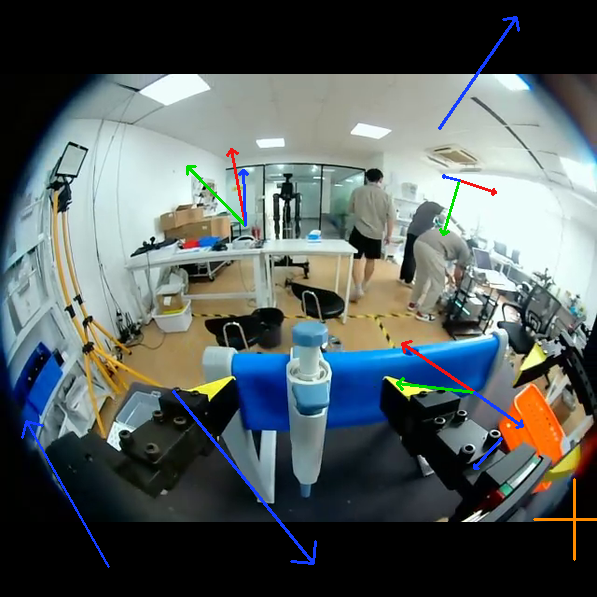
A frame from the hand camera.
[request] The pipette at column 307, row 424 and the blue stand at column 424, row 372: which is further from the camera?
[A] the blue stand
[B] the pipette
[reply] A
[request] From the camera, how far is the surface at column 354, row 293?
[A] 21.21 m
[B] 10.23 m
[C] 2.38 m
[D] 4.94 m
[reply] C
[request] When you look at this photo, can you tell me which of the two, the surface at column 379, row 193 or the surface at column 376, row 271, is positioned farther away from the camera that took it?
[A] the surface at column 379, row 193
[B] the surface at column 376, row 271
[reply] B
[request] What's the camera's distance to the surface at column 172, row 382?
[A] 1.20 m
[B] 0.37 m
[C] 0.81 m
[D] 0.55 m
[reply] A
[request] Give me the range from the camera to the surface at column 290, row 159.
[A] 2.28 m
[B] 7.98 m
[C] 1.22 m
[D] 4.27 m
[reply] D
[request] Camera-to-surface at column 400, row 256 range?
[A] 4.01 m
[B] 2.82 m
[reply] A
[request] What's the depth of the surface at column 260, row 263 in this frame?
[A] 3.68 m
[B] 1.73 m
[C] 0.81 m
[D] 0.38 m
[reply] B
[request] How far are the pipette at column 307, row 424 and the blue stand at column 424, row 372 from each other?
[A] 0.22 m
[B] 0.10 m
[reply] B
